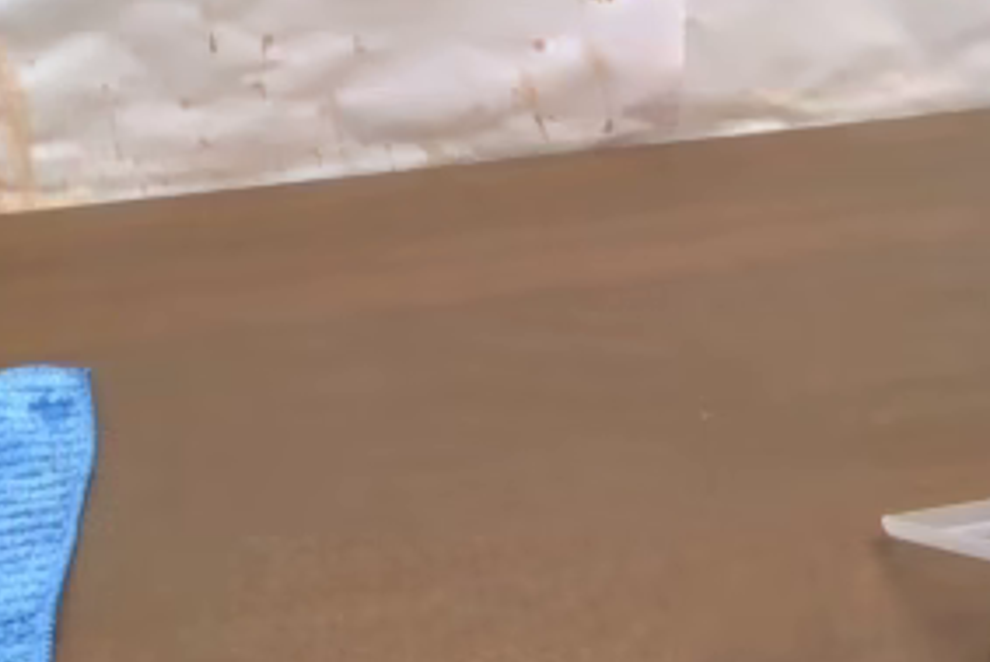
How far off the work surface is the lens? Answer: It's 0.250 meters up.
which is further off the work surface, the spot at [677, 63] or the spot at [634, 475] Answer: The spot at [677, 63] is higher.
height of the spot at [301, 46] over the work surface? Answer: It's 0.072 meters up.
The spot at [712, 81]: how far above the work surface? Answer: It's 0.031 meters up.
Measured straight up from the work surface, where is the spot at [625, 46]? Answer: Its height is 0.056 meters.
